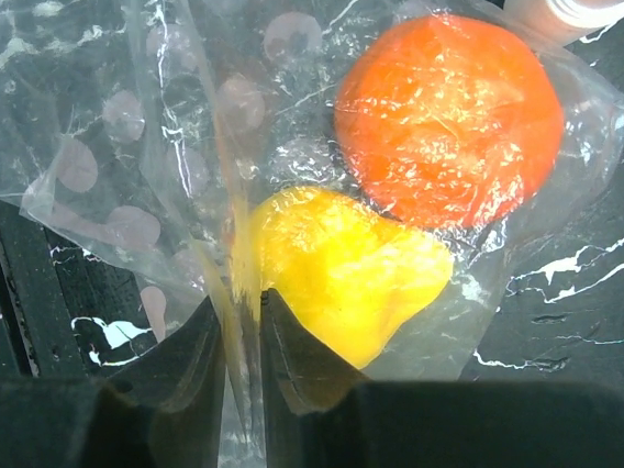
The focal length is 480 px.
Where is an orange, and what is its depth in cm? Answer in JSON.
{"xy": [449, 117], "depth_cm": 16.7}
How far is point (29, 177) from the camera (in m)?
0.24
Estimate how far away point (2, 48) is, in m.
0.23
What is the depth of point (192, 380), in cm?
7.9
